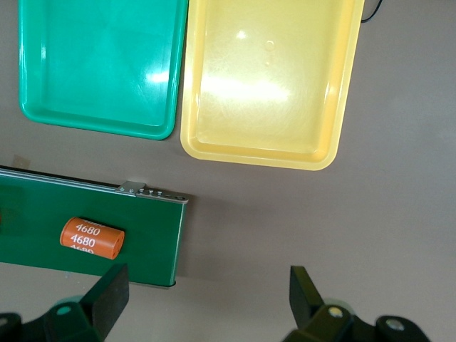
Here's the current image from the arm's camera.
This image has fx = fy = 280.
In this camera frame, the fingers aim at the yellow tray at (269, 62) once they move up.
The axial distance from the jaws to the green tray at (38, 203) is 27.0 centimetres.
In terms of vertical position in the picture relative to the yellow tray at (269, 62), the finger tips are further down.
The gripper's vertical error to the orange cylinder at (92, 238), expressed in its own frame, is 7.1 centimetres down.
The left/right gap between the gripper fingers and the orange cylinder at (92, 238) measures 19.6 centimetres to the left.
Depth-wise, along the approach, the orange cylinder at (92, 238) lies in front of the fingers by 25.1 centimetres.
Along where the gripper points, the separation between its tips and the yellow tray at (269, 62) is 32.0 centimetres.
